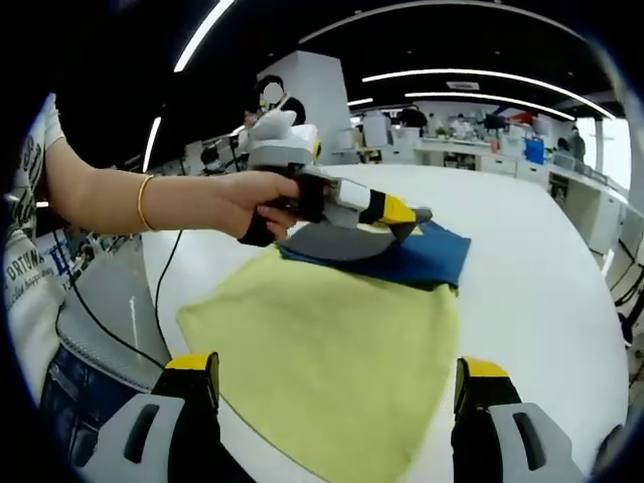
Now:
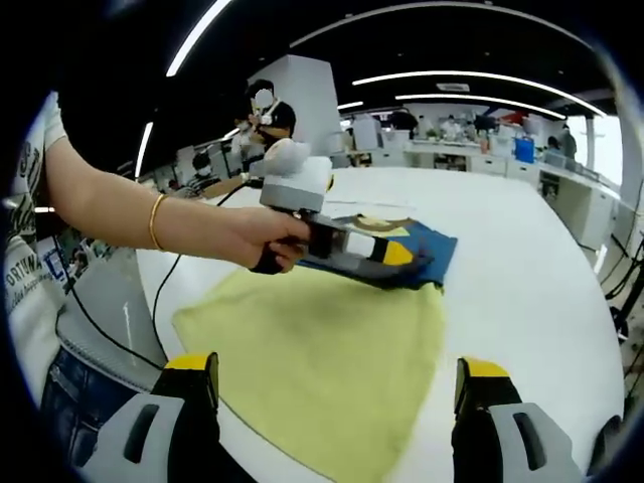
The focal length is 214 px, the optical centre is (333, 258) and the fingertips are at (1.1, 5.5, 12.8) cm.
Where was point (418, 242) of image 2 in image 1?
[431, 241]
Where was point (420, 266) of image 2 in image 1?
[433, 266]
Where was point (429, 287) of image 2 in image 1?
[443, 288]
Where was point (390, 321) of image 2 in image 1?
[402, 321]
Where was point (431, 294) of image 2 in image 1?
[445, 296]
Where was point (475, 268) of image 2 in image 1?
[489, 269]
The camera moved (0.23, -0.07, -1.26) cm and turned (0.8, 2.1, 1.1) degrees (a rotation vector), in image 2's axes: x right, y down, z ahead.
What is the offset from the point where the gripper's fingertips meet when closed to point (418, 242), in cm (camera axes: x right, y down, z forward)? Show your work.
In image 1: (431, 241)
Lens distortion: small
Corrected for the turn = (431, 241) rotated by (-0.8, -2.1, -1.1) degrees = (421, 242)
Disparity in x = 421 - 418 = 3 px, too small to triangulate
Depth ≈ 34.3 cm
Right of the camera ≈ 14.4 cm
Down from the camera ≈ -2.9 cm
From the fingertips = (right, down, depth) - fingertips = (14.4, -2.9, 34.3) - (1.1, 5.5, 12.8) = (13.3, -8.4, 21.5) cm
Between the fingers? no
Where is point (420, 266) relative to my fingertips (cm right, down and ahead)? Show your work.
In image 1: (433, 266)
Lens distortion: small
Corrected for the turn = (433, 266) rotated by (-0.8, -2.1, -1.1) degrees = (424, 267)
Disparity in x = 424 - 420 = 4 px, too small to triangulate
Depth ≈ 27.0 cm
Right of the camera ≈ 11.6 cm
Down from the camera ≈ 1.0 cm
From the fingertips = (right, down, depth) - fingertips = (11.6, 1.0, 27.0) - (1.1, 5.5, 12.8) = (10.5, -4.5, 14.2) cm
Between the fingers? no
